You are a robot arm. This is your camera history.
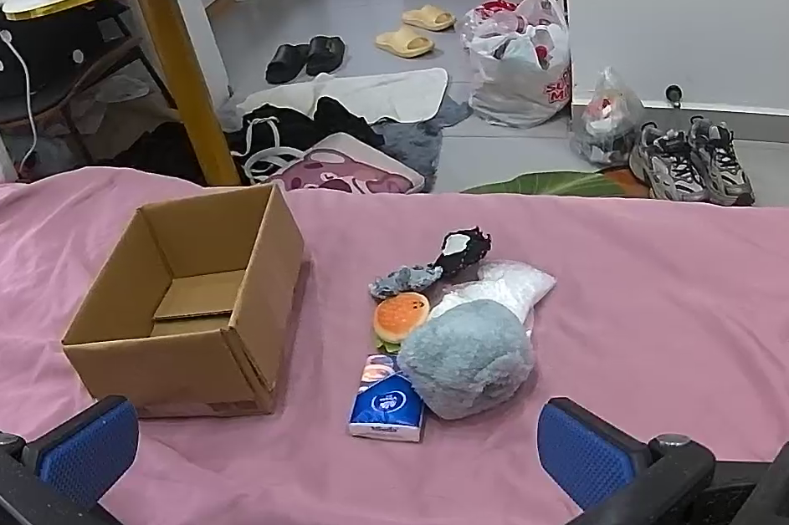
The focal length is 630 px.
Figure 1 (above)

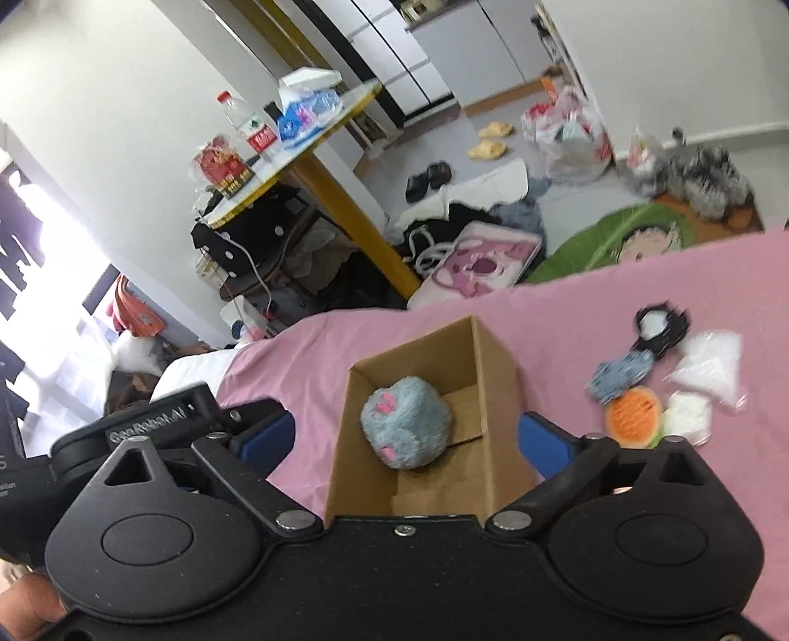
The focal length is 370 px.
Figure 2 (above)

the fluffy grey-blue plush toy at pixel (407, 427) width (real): 8.1 cm.
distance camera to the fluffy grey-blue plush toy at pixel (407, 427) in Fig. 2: 31.6 cm.
